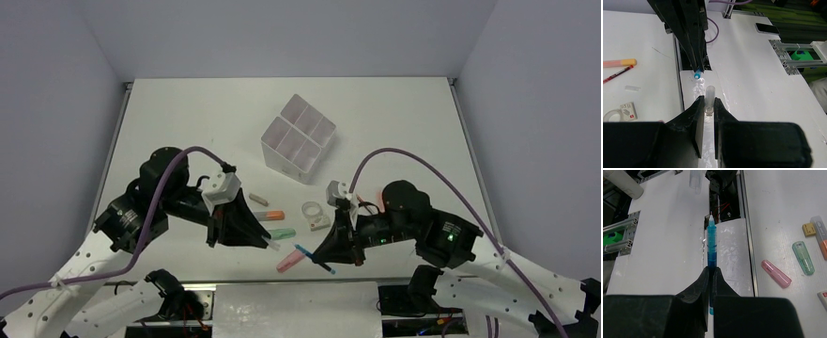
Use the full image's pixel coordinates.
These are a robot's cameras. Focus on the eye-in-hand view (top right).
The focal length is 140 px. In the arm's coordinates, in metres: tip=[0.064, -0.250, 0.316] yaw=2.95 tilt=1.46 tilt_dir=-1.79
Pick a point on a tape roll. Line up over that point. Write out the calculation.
Tape roll: at (610, 114)
Spot straight below the gripper: (709, 100)
Gap right in the picture ≈ -0.229 m
Gap up in the picture ≈ 0.069 m (as if seen from straight overhead; perspective puts the point's pixel below the landing spot)
Picture right, in the arm's axes = (cos(yaw), sin(yaw)) = (cos(2.95), sin(2.95)) = (-0.982, 0.190)
Picture up, in the arm's axes = (-sin(yaw), cos(yaw)) = (-0.190, -0.982)
Move = gap right * picture right + gap up * picture up = -0.229 * (-0.982, 0.190) + 0.069 * (-0.190, -0.982) = (0.212, -0.111) m
Target = tip + move = (0.064, -0.250) + (0.212, -0.111) = (0.276, -0.361) m
Length of the move = sqrt(0.212^2 + (-0.111)^2) = 0.239 m
Lined up before the move (within 0.02 m)? 0.239 >= 0.02, so no
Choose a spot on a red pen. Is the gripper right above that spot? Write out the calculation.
Red pen: at (616, 74)
Spot straight below the gripper: (709, 100)
Gap right in the picture ≈ -0.262 m
Gap up in the picture ≈ 0.204 m
Picture right, in the arm's axes = (cos(yaw), sin(yaw)) = (cos(2.95), sin(2.95)) = (-0.982, 0.190)
Picture up, in the arm's axes = (-sin(yaw), cos(yaw)) = (-0.190, -0.982)
Move = gap right * picture right + gap up * picture up = -0.262 * (-0.982, 0.190) + 0.204 * (-0.190, -0.982) = (0.219, -0.250) m
Target = tip + move = (0.064, -0.250) + (0.219, -0.250) = (0.283, -0.500) m
Length of the move = sqrt(0.219^2 + (-0.250)^2) = 0.332 m
Lined up (within 0.02 m)? 0.332 >= 0.02, so no
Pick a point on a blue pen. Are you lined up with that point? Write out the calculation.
Blue pen: at (697, 74)
Spot straight below the gripper: (709, 100)
Gap right in the picture ≈ -0.013 m
Gap up in the picture ≈ 0.068 m
Picture right, in the arm's axes = (cos(yaw), sin(yaw)) = (cos(2.95), sin(2.95)) = (-0.982, 0.190)
Picture up, in the arm's axes = (-sin(yaw), cos(yaw)) = (-0.190, -0.982)
Move = gap right * picture right + gap up * picture up = -0.013 * (-0.982, 0.190) + 0.068 * (-0.190, -0.982) = (0.000, -0.069) m
Target = tip + move = (0.064, -0.250) + (0.000, -0.069) = (0.064, -0.319) m
Length of the move = sqrt(0.000^2 + (-0.069)^2) = 0.069 m
Lined up (within 0.02 m)? 0.069 >= 0.02, so no
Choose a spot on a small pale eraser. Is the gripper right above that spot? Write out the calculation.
Small pale eraser: at (633, 88)
Spot straight below the gripper: (709, 100)
Gap right in the picture ≈ -0.202 m
Gap up in the picture ≈ 0.166 m
Picture right, in the arm's axes = (cos(yaw), sin(yaw)) = (cos(2.95), sin(2.95)) = (-0.982, 0.190)
Picture up, in the arm's axes = (-sin(yaw), cos(yaw)) = (-0.190, -0.982)
Move = gap right * picture right + gap up * picture up = -0.202 * (-0.982, 0.190) + 0.166 * (-0.190, -0.982) = (0.167, -0.201) m
Target = tip + move = (0.064, -0.250) + (0.167, -0.201) = (0.231, -0.451) m
Length of the move = sqrt(0.167^2 + (-0.201)^2) = 0.261 m
Lined up (within 0.02 m)? 0.261 >= 0.02, so no
